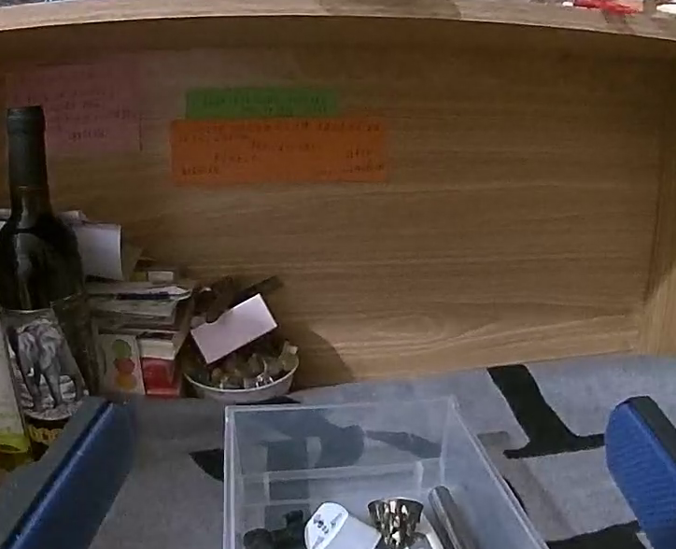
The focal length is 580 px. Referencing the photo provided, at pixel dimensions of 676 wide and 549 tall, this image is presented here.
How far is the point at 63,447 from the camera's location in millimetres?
91

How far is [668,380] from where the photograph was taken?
0.509 metres

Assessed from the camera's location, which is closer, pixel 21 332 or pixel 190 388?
pixel 21 332

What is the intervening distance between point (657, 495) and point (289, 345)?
0.468m

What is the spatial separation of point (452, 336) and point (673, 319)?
0.839 feet

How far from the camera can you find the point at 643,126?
0.562m

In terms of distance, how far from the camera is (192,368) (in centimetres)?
50.4

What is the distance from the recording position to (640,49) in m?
0.413

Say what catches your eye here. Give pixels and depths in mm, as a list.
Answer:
- white plug (341,540): 314 mm
- crowded shelf (313,4): 298 mm
- small bowl (240,378): 492 mm
- dark wine bottle (33,281): 356 mm

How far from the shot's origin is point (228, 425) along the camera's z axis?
0.369 m

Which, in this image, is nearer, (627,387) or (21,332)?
(21,332)

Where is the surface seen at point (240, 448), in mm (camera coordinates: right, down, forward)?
(-70, 124, 393)

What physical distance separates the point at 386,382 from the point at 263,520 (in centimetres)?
22.8

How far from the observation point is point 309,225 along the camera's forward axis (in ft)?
1.846

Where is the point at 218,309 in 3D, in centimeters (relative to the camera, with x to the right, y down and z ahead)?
(-10.4, 3.1, 49.3)

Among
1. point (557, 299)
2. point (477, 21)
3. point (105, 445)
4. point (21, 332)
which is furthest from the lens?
point (557, 299)

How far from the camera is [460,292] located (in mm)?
600

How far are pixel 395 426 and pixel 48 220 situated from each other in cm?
28.9
